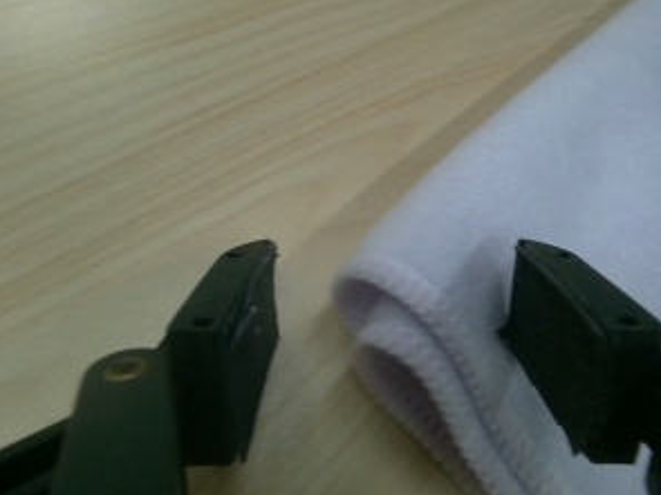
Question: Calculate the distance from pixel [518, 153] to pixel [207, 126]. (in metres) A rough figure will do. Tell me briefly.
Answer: Around 0.09 metres.

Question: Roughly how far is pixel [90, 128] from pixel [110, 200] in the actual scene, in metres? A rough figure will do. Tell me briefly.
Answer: Around 0.02 metres, point to point.

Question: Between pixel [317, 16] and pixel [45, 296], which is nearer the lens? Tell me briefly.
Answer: The nearer one is pixel [45, 296].

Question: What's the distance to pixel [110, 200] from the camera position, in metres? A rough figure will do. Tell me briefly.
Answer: The camera is 0.12 metres from pixel [110, 200].

